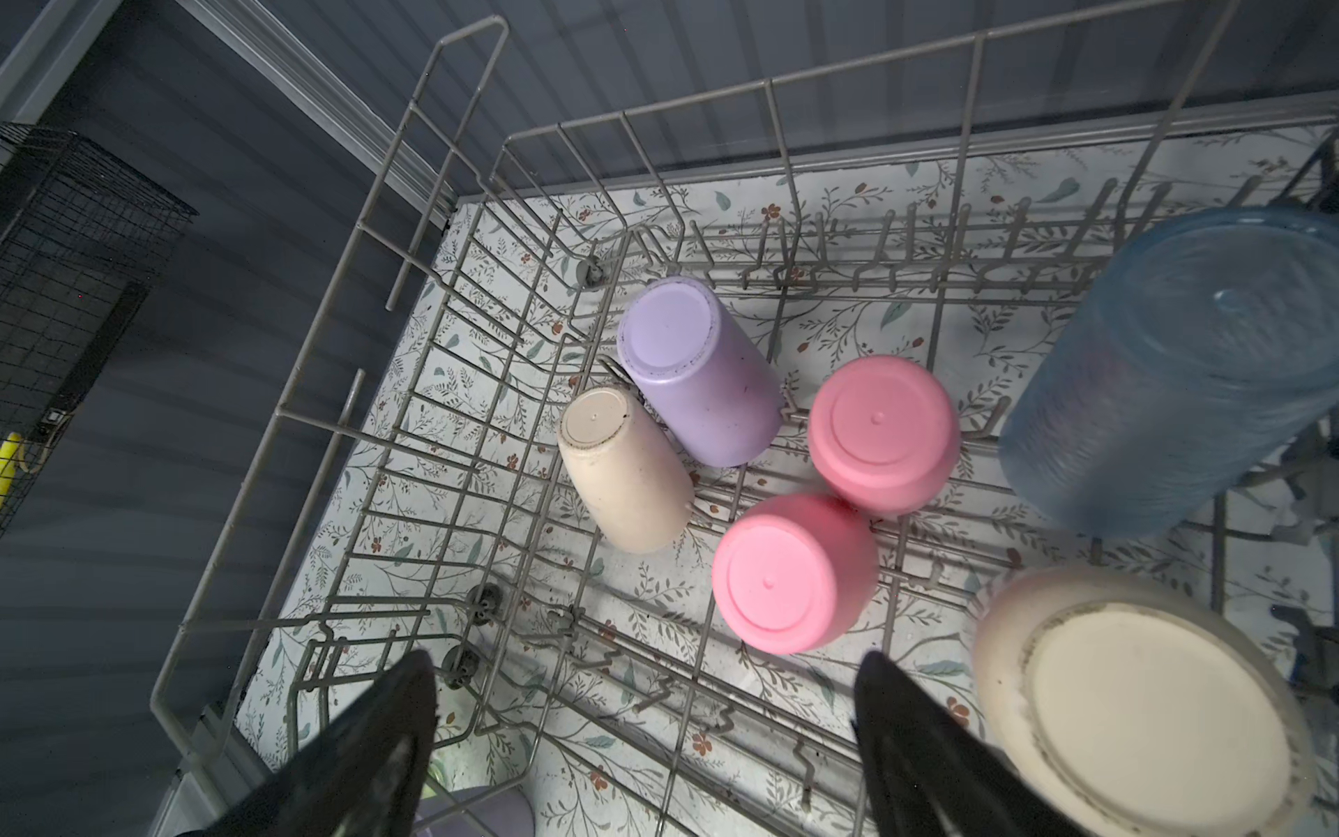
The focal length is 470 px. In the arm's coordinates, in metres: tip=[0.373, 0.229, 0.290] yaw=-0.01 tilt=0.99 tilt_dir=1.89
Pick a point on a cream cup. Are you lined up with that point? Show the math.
Cream cup: at (623, 478)
Spot straight below the gripper: (781, 658)
Error right in the picture ≈ -0.085 m
Error up in the picture ≈ 0.092 m
Picture right, in the arm's axes = (cos(yaw), sin(yaw)) = (cos(-0.01), sin(-0.01)) = (1.000, -0.010)
Picture up, in the arm's axes = (-sin(yaw), cos(yaw)) = (0.010, 1.000)
Move = error right × picture right + error up × picture up = -0.085 × (1.000, -0.010) + 0.092 × (0.010, 1.000) = (-0.084, 0.093) m
Target = tip + move = (0.373, 0.229) + (-0.084, 0.093) = (0.289, 0.322) m
Length of the move = √((-0.084)² + 0.093²) = 0.125 m
Lined up (within 0.02 m)? 0.125 ≥ 0.02, so no
